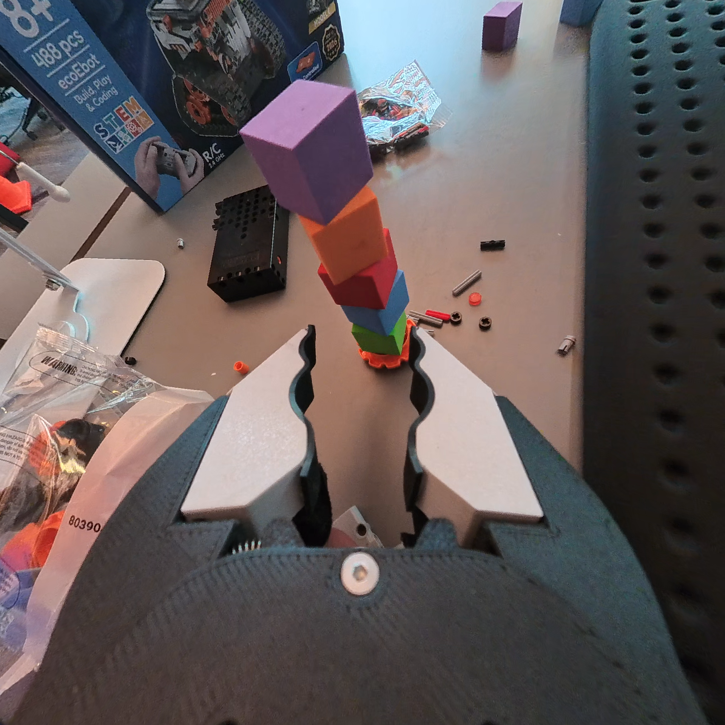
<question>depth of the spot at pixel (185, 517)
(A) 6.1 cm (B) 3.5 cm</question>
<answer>(A)</answer>
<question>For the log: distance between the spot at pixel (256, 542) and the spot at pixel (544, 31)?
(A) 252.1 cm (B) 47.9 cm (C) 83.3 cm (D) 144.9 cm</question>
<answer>(B)</answer>
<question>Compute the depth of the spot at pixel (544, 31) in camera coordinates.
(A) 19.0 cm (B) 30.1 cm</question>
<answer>(B)</answer>
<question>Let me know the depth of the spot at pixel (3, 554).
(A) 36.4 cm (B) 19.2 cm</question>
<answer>(B)</answer>
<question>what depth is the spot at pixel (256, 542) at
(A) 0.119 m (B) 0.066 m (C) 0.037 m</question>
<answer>(B)</answer>
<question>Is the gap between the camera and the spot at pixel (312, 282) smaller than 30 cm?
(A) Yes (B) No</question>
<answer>(A)</answer>
